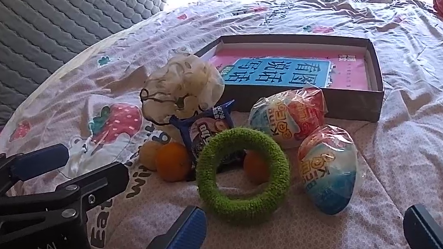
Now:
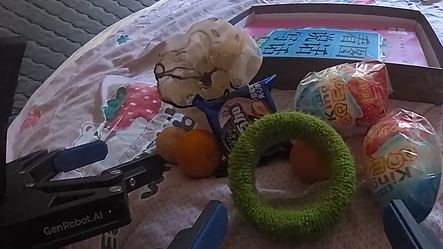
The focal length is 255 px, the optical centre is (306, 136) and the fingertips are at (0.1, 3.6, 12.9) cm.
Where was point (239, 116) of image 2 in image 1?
[205, 132]
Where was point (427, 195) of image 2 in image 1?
[344, 187]
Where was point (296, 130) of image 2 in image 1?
[245, 142]
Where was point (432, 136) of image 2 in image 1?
[349, 144]
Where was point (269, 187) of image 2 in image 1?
[227, 186]
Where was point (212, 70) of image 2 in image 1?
[184, 95]
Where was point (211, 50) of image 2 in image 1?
[184, 80]
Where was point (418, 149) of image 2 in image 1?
[336, 154]
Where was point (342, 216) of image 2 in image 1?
[281, 206]
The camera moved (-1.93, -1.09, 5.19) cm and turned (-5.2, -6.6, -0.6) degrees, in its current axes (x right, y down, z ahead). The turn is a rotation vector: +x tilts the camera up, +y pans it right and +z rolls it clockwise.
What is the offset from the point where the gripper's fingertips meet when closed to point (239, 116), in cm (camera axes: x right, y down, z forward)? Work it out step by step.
In image 1: (205, 132)
Lens distortion: small
Without the rotation = (205, 132) rotated by (5.2, 6.6, 0.6) degrees = (237, 108)
Shift in y = 108 − 116 = -8 px, too small to triangulate
Depth ≈ 18.5 cm
Right of the camera = (x − centre x) × depth ÷ focal length = (239 − 306) × 18.5 ÷ 255 = -4.9 cm
Down from the camera = (y − centre y) × depth ÷ focal length = (116 − 136) × 18.5 ÷ 255 = -1.5 cm
Offset = (right, down, depth) − fingertips = (-4.9, -1.5, 18.5) − (0.1, 3.6, 12.9) = (-5.0, -5.1, 5.6) cm
Between the fingers? no
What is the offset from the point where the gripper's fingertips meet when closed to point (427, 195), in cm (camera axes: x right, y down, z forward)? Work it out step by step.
In image 1: (344, 187)
Lens distortion: too large to triangulate
Depth ≈ 12.5 cm
Right of the camera ≈ 6.6 cm
Down from the camera ≈ 3.2 cm
Offset = (right, down, depth) − fingertips = (6.6, 3.2, 12.5) − (0.1, 3.6, 12.9) = (6.5, -0.4, -0.4) cm
Between the fingers? no
